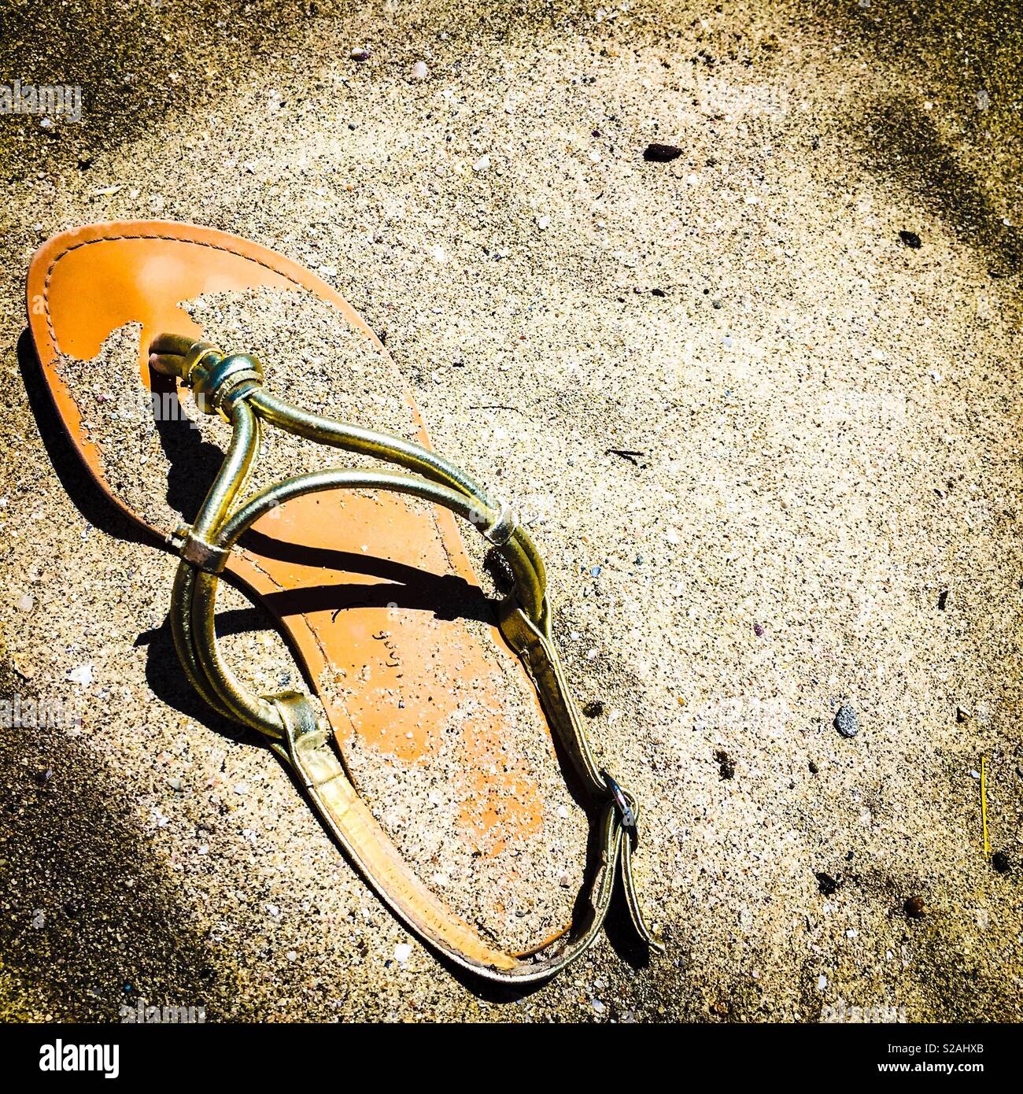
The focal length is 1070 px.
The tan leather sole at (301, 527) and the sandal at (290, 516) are 0.5 cm apart.
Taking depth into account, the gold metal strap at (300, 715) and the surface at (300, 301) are 13.1 cm apart.
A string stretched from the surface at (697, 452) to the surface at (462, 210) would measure 11.9 cm.
